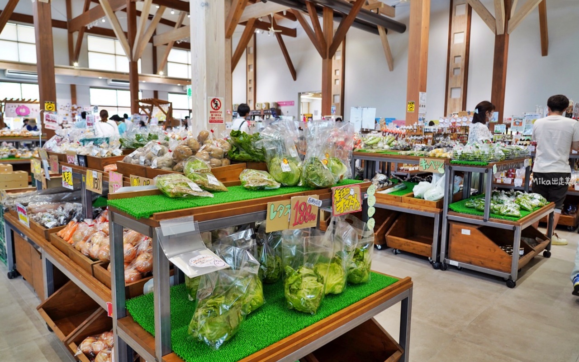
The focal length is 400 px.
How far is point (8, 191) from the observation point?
4.05 metres

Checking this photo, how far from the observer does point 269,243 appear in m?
1.81

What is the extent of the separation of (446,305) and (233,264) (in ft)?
7.38

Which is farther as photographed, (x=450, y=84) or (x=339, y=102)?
(x=339, y=102)

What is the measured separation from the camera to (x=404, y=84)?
1212cm

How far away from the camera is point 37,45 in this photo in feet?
23.0

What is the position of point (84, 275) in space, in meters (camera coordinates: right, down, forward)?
(-1.05, 0.48, 2.04)

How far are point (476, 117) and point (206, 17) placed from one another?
11.1 feet

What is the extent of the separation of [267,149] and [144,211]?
0.76 meters

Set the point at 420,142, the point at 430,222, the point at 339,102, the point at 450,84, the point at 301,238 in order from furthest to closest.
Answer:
the point at 339,102 > the point at 450,84 > the point at 420,142 > the point at 430,222 > the point at 301,238

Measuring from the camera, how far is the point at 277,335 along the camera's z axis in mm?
1373

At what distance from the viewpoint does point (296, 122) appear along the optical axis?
2.10 m

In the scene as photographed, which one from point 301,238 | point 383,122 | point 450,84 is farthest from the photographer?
point 450,84

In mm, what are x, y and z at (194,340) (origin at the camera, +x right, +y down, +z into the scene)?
(-317, 535, 1325)

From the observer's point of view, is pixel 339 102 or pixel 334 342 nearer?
pixel 334 342

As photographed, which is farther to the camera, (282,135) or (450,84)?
(450,84)

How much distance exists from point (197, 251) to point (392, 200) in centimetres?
336

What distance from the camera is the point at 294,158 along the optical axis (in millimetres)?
1825

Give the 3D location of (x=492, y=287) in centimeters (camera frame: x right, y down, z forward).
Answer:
(180, 95, 352)

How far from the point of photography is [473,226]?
368cm

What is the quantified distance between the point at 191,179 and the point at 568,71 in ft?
35.0

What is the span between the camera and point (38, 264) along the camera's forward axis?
3.00m

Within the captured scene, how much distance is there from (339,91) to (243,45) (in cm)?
422
